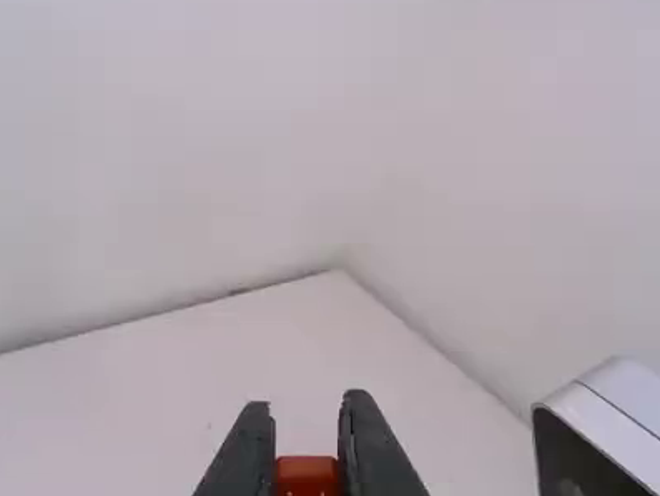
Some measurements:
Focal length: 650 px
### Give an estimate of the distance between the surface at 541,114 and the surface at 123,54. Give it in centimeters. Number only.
55.6

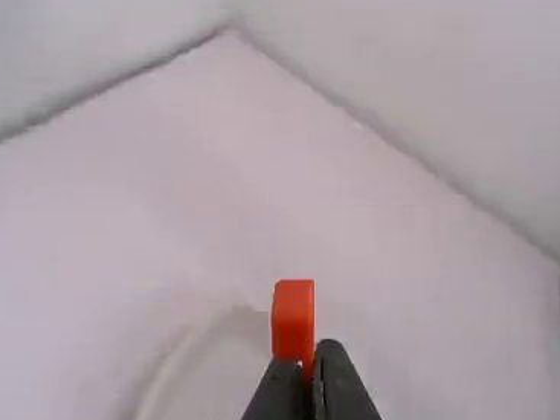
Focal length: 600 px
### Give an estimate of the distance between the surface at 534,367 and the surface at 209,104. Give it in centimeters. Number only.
52.6

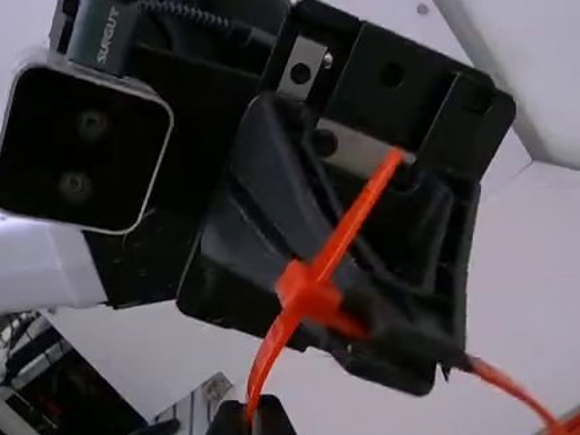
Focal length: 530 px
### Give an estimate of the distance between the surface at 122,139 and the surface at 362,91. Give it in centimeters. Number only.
6.7

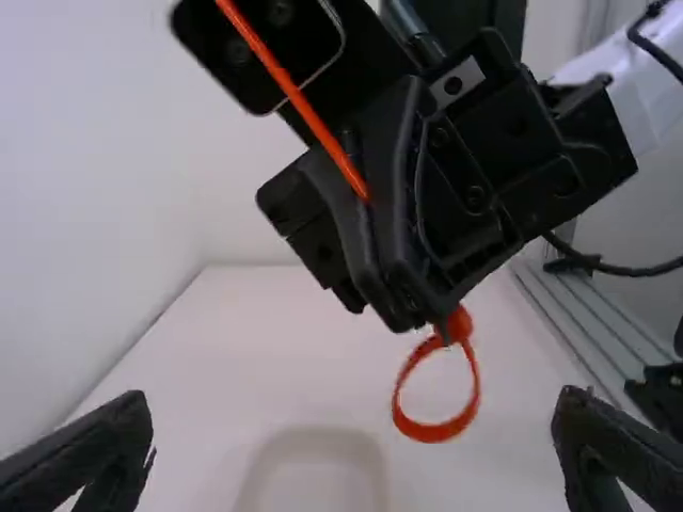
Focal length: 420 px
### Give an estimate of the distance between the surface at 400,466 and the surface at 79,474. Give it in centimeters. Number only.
41.5

